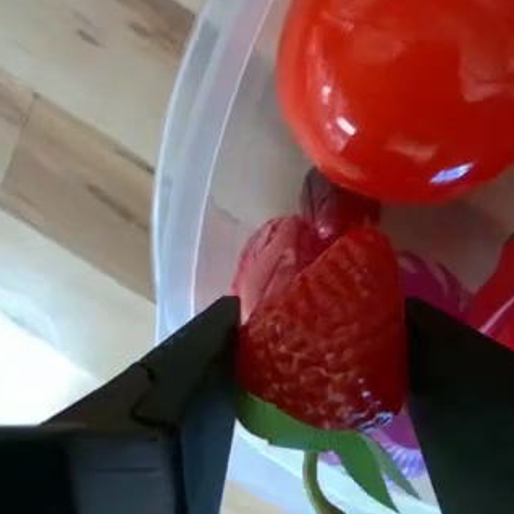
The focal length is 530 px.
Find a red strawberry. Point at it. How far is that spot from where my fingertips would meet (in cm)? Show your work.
Where the fingertips would meet: pixel (329, 323), depth ≈ 11.0 cm
Red strawberry: pixel (320, 340), depth ≈ 8.5 cm
Ahead = object depth − fingertip depth = 8.5 − 11.0 = -2.5 cm
Right of the fingertips ≈ -0.4 cm
Down from the fingertips ≈ -0.2 cm
Distance = √(ahead² + right² + down²) = √((-2.5)² + (-0.4)² + (-0.2)²) = 2.5 cm
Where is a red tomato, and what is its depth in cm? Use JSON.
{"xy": [422, 60], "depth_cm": 8.6}
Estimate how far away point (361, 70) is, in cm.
8.8
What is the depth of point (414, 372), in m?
0.093
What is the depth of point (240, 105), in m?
0.141
